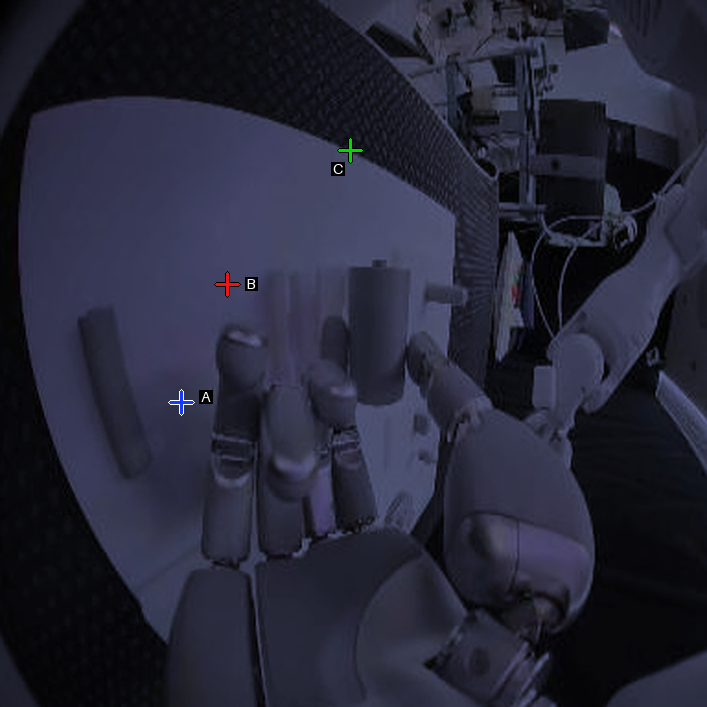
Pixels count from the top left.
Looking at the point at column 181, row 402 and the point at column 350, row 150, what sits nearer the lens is the point at column 181, row 402.
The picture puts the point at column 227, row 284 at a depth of eleven centimetres.
